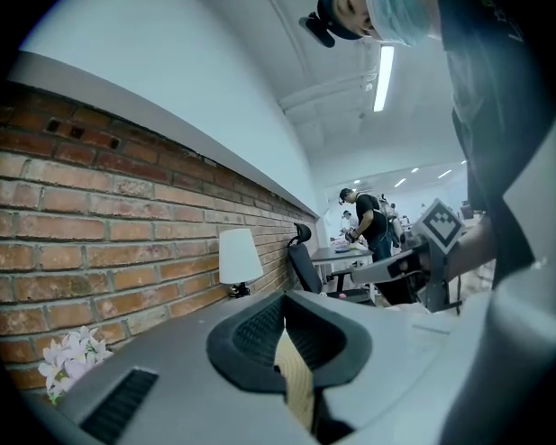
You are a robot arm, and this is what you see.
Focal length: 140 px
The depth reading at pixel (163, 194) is 0.349m.
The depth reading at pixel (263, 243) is 0.841m.
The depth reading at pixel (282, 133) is 1.308m.
